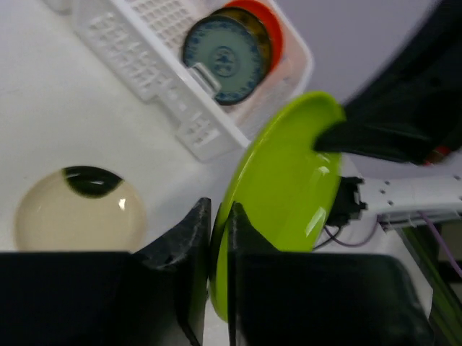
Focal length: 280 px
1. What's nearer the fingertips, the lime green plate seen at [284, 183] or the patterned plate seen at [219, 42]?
the lime green plate
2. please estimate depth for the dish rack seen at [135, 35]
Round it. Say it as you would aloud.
thirty-five centimetres
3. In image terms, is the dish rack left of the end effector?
yes
